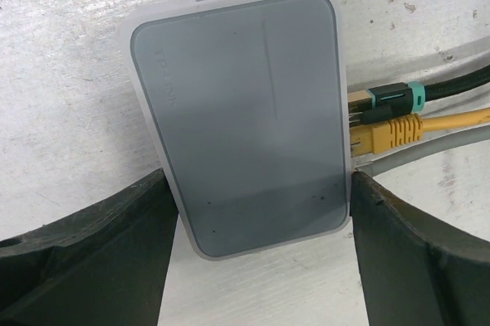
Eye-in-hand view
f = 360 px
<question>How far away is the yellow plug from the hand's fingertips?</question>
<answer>~1.9in</answer>
